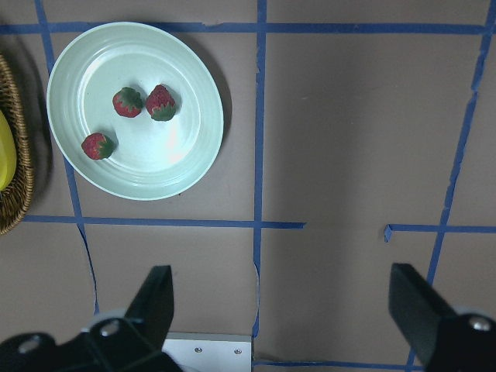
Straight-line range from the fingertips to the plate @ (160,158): 31 centimetres.
